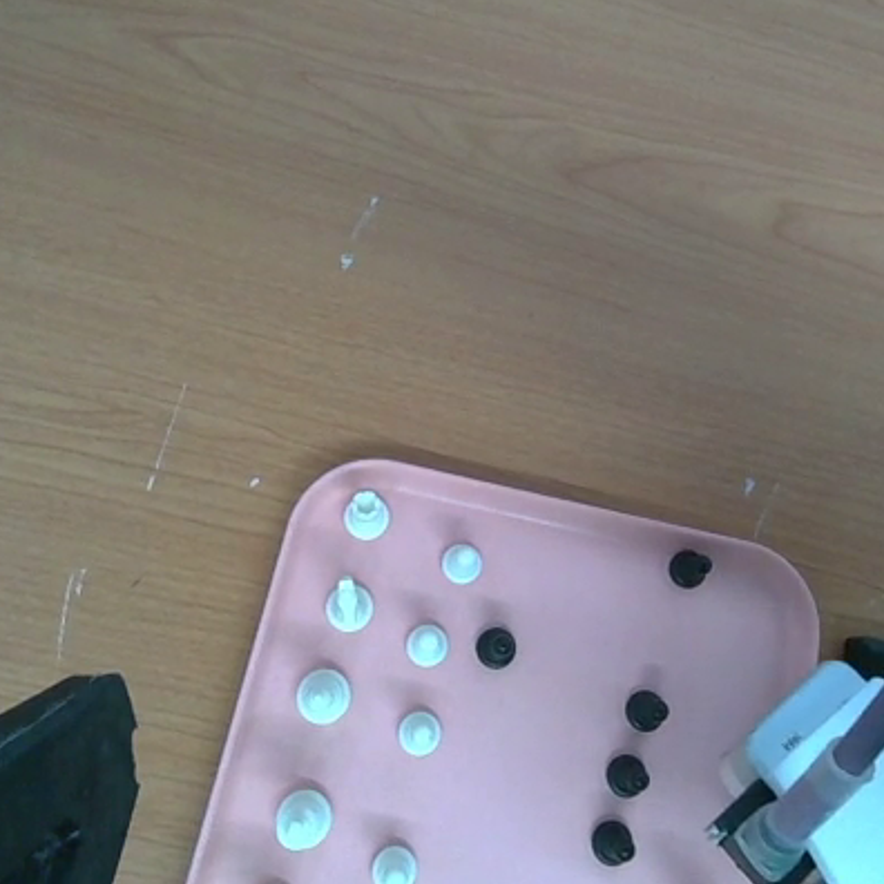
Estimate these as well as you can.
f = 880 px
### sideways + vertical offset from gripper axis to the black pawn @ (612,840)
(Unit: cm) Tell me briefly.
You'd move 3 cm to the right and 21 cm down.

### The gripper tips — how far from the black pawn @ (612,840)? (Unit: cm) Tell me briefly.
The fingertips are 26 cm from the black pawn @ (612,840).

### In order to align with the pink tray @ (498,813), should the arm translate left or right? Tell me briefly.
I'm going with left.

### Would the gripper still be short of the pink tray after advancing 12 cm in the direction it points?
yes

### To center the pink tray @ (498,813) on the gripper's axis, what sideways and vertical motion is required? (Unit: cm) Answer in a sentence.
Move the gripper 1 cm to the left and 20 cm down.

